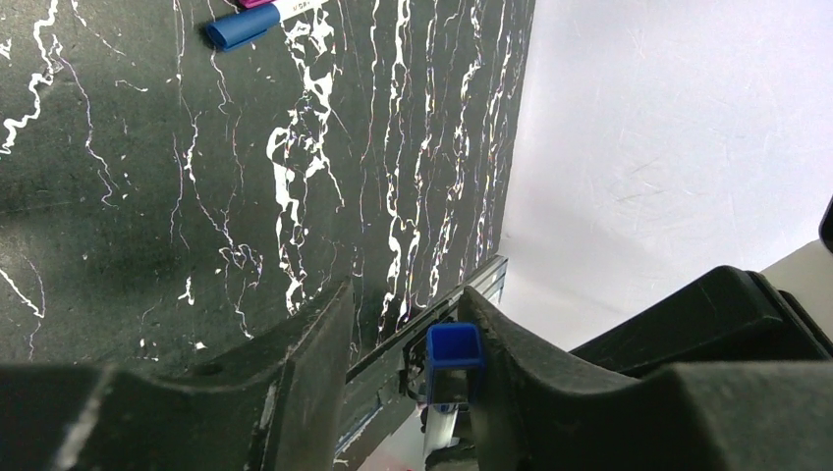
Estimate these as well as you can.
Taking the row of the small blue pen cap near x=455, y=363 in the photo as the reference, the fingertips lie above it.
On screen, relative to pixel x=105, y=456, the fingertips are higher.
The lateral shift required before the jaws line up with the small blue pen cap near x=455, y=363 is 1.3 cm to the right.
